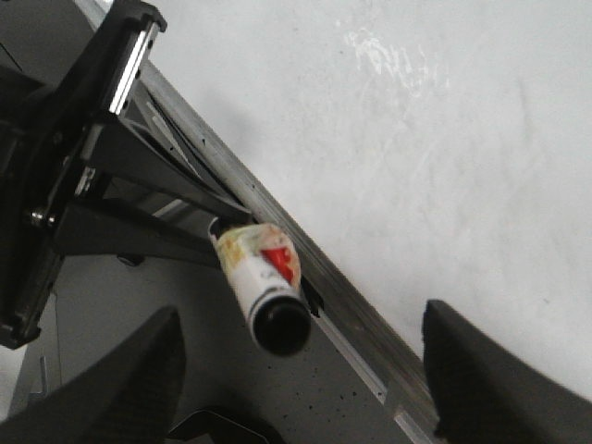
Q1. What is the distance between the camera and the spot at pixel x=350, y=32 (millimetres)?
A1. Somewhere near 247 millimetres.

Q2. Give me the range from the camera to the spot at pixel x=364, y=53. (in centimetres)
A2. I'd say 24.1 centimetres.

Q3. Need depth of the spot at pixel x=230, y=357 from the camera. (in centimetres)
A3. It's about 110.9 centimetres away.

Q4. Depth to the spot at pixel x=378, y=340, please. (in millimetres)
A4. About 240 millimetres from the camera.

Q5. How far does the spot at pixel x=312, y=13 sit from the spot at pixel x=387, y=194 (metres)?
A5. approx 0.116 metres

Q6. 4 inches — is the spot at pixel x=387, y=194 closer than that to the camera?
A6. no

